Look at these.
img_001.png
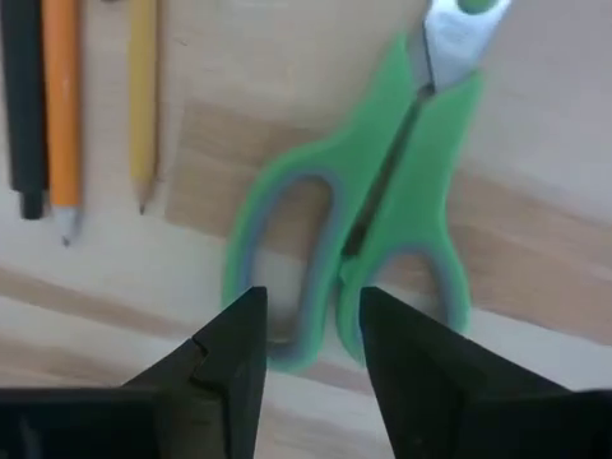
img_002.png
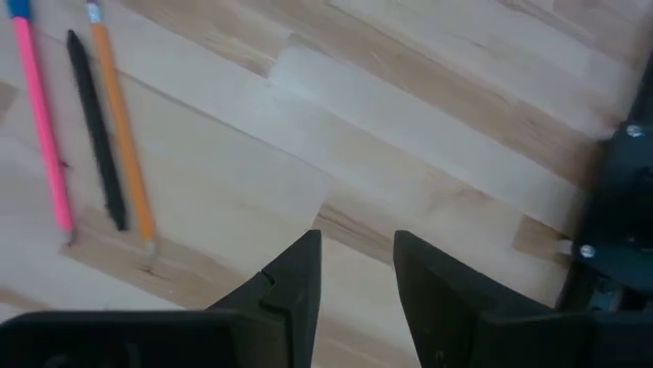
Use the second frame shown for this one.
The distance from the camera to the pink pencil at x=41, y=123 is 23cm.
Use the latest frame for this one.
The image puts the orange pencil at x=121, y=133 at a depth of 23cm.
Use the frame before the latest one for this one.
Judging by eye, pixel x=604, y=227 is 13cm from the camera.
